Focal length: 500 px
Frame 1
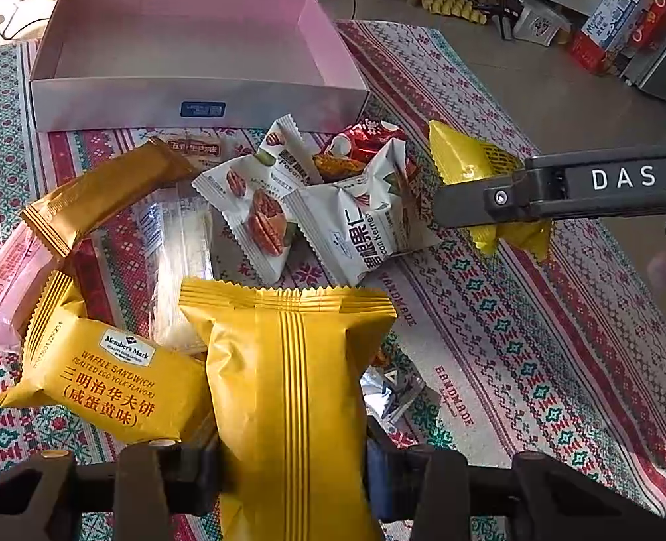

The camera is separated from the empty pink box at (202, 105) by 33.6 centimeters.
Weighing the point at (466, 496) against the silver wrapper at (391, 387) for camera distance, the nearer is the point at (466, 496).
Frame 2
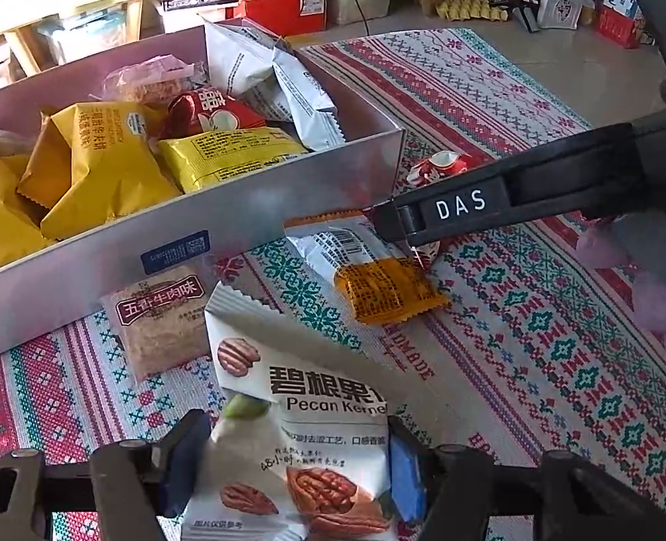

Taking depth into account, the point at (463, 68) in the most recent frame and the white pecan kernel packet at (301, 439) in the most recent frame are 39.5 centimeters apart.
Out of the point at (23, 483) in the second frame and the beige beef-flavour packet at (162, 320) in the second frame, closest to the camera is the point at (23, 483) in the second frame.
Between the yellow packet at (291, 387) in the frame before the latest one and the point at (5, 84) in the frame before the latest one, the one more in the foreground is the yellow packet at (291, 387) in the frame before the latest one.
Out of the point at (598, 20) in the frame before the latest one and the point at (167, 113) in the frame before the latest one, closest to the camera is the point at (167, 113) in the frame before the latest one.
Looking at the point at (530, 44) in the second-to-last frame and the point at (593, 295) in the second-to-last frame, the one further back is the point at (530, 44) in the second-to-last frame.
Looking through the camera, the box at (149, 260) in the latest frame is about 20.6 centimeters away.
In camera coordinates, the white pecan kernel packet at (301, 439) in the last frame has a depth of 12.8 centimeters.
